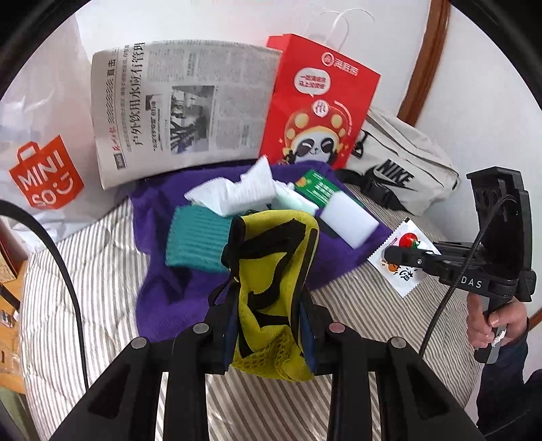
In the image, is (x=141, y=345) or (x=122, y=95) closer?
(x=141, y=345)

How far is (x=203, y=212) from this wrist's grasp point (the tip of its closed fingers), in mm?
133

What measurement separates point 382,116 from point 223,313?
0.494 metres

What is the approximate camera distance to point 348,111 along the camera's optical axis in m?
0.340

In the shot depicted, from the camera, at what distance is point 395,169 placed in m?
0.402

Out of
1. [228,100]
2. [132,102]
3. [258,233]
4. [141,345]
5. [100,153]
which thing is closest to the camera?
[141,345]

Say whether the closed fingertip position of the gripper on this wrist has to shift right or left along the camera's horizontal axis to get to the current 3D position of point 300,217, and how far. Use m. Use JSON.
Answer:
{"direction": "right", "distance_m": 0.020}

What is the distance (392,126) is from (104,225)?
1.968 ft

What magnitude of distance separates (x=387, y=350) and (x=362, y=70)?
445 mm

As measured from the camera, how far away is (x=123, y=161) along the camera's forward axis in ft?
0.630

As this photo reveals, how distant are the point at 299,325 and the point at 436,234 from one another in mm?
553

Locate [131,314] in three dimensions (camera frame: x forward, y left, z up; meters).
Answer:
(0.173, 0.144, -0.083)

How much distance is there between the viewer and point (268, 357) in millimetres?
100

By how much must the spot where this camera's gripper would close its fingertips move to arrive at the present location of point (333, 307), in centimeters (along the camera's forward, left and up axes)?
(10.2, -8.0, -5.2)

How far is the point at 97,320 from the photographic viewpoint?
0.507 ft

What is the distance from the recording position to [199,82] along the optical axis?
0.705 feet

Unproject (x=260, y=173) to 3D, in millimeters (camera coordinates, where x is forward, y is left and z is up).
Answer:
(207, 8, 64)

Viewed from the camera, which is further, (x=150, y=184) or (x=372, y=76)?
(x=372, y=76)

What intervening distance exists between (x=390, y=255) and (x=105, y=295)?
12.43 inches

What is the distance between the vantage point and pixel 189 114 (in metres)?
0.243

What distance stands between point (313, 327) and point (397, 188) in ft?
1.564

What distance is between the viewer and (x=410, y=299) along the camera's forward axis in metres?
0.262

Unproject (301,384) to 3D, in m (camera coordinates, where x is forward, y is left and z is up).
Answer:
(0.164, -0.034, -0.146)

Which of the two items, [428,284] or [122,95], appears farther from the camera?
[428,284]

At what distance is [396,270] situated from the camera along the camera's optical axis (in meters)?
0.193

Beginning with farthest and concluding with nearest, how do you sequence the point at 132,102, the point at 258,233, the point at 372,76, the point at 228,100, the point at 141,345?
1. the point at 372,76
2. the point at 228,100
3. the point at 132,102
4. the point at 258,233
5. the point at 141,345

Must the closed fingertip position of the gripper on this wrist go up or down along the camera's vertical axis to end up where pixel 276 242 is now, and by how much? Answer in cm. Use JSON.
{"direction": "up", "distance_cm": 3.1}
